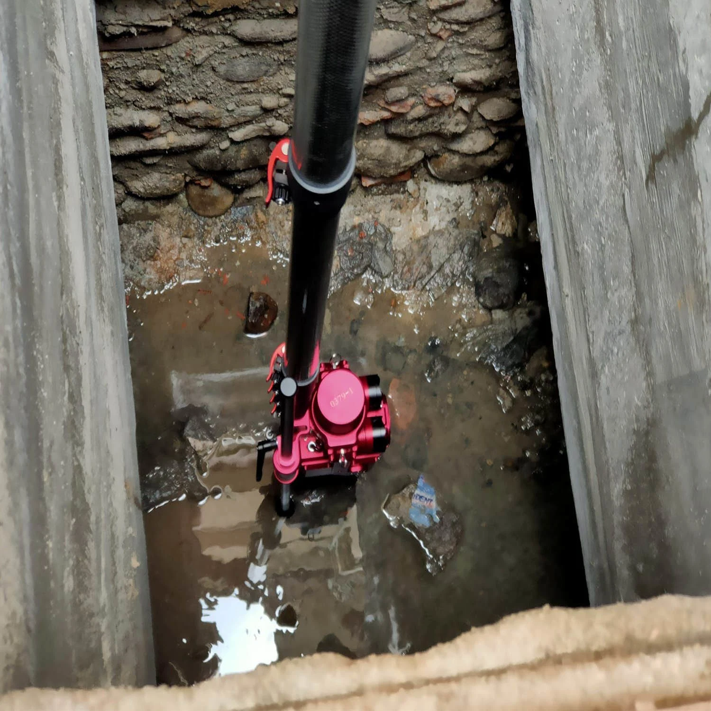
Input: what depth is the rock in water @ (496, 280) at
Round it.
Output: ~1.32 m
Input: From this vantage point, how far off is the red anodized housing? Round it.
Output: ~1.05 m
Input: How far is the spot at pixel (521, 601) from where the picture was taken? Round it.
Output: ~1.19 m
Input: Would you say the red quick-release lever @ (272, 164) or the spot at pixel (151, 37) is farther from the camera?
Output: The spot at pixel (151, 37)
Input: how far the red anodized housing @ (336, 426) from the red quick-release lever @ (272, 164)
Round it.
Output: ~0.37 m
